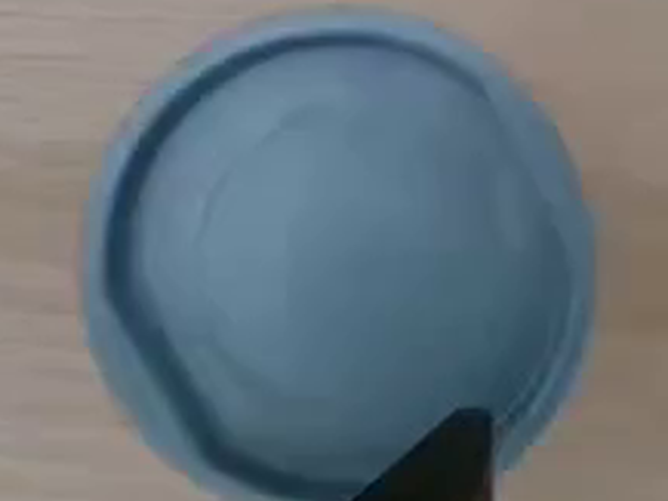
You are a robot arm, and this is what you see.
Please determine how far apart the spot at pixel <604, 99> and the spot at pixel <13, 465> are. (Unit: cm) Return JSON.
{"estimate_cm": 11.1}
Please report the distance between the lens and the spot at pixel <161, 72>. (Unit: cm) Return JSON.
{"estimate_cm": 16.1}
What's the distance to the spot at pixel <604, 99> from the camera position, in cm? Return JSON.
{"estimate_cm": 15.1}
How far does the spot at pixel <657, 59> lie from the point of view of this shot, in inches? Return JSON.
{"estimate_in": 5.9}
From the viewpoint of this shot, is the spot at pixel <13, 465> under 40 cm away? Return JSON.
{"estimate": true}
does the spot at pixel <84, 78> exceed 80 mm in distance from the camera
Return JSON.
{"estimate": true}
